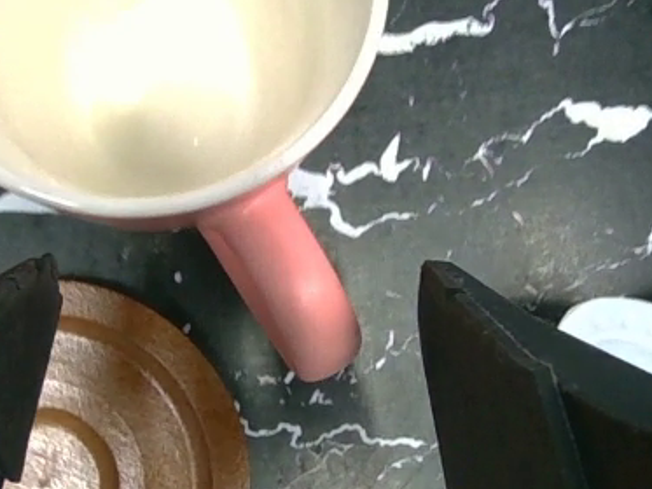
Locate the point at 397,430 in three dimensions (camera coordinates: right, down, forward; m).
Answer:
(0.020, 0.052, 0.221)

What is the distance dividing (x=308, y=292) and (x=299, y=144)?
2.7cm

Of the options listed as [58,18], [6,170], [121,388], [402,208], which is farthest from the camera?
[402,208]

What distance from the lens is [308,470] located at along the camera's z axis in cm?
21.7

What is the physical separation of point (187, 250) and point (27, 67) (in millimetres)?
84

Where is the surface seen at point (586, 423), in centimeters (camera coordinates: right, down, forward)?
(2.5, 1.7, 7.5)

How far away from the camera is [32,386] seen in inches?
5.22

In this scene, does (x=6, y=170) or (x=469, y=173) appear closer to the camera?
(x=6, y=170)

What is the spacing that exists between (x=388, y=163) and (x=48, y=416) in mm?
118

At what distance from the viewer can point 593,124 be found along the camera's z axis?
234 millimetres

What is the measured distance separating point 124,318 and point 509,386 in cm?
12.8

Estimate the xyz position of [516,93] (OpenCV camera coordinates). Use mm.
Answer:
(57, -46, 231)

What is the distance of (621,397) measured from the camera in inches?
3.18

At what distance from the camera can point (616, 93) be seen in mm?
236

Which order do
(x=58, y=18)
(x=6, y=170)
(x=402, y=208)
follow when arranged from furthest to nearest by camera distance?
(x=402, y=208) → (x=58, y=18) → (x=6, y=170)

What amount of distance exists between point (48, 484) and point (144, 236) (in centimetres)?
7.0

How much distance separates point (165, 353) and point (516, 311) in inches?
4.44

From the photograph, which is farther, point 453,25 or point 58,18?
point 453,25

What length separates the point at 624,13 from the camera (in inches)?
9.35

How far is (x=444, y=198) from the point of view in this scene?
226mm

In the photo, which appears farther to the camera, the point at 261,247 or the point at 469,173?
the point at 469,173

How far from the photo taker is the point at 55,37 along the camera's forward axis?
5.70 inches

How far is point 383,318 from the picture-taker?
0.222 m
